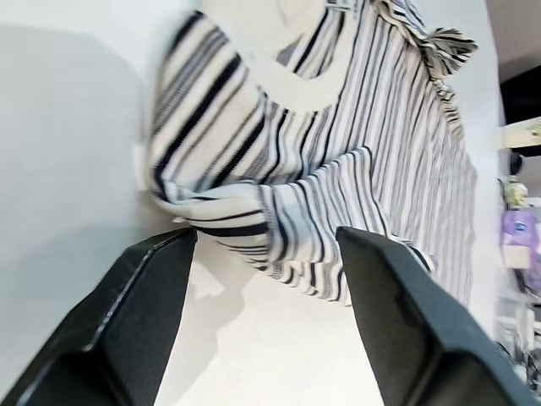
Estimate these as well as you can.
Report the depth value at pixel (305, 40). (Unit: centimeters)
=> About 14.7 cm.
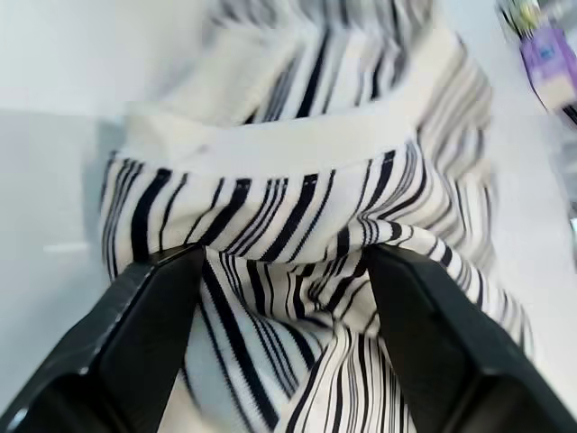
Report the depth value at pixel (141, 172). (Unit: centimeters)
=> About 8.4 cm.
